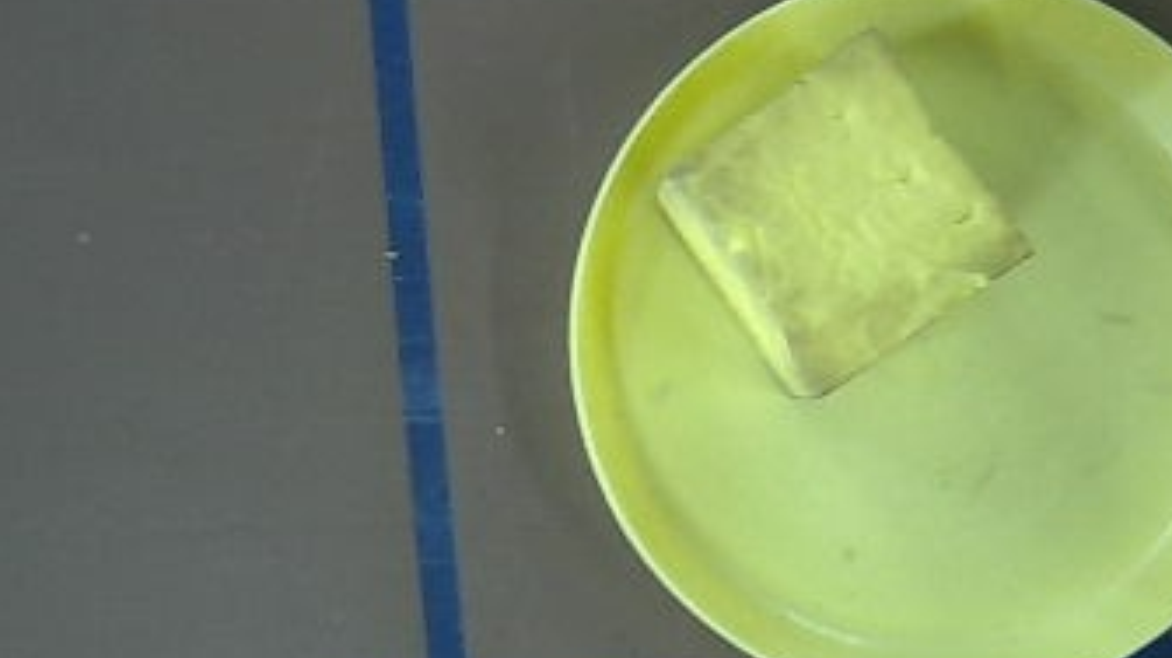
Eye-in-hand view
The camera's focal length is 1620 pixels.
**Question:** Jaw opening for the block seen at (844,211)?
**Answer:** Best guess: 6.1 centimeters.

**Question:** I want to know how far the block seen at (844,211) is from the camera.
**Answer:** Estimated at 35.9 centimeters.

